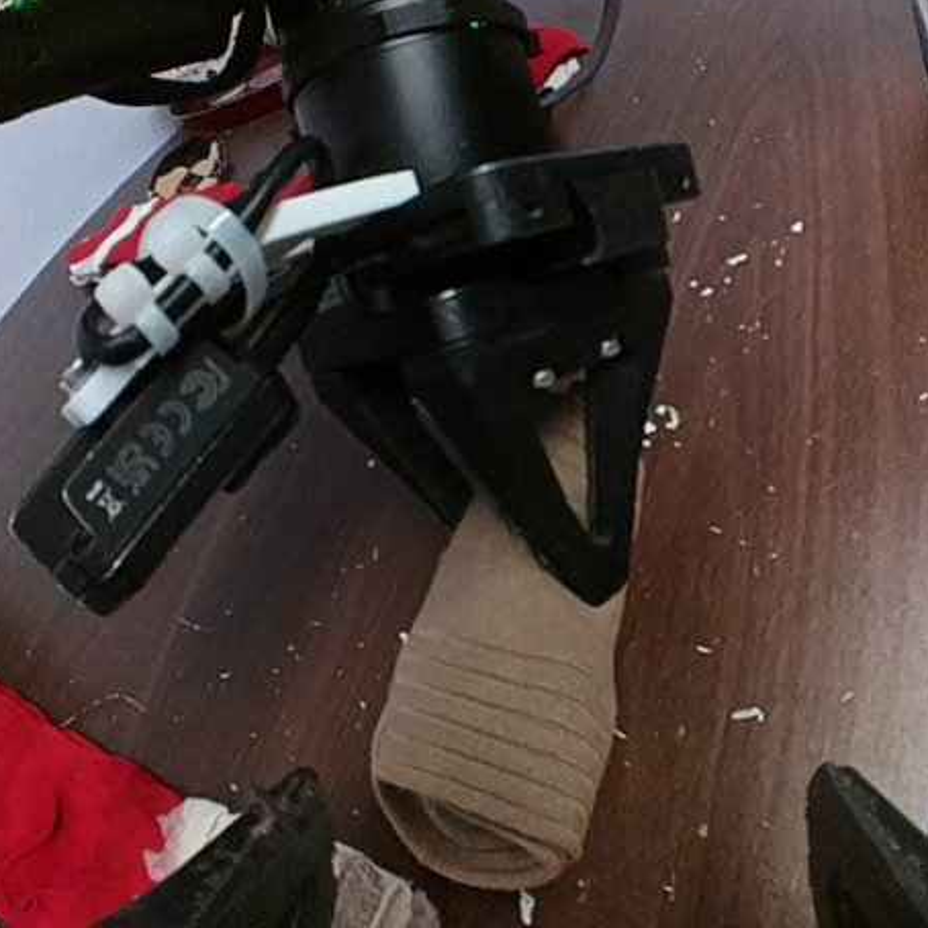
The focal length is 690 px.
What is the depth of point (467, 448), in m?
0.138
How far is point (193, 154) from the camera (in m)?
0.475
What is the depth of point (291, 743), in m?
0.186
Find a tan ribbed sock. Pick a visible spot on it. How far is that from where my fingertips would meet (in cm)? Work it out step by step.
Where the fingertips would meet: pixel (568, 808), depth ~ 9.3 cm
Tan ribbed sock: pixel (491, 749), depth ~ 13.7 cm
Ahead = object depth - fingertip depth = 13.7 - 9.3 = 4.4 cm
Right of the fingertips ~ -1.6 cm
Down from the fingertips ~ 1.0 cm
Total distance = sqrt(ahead**2 + right**2 + down**2) = sqrt(4.4**2 + (-1.6)**2 + 1.0**2) = 4.8 cm
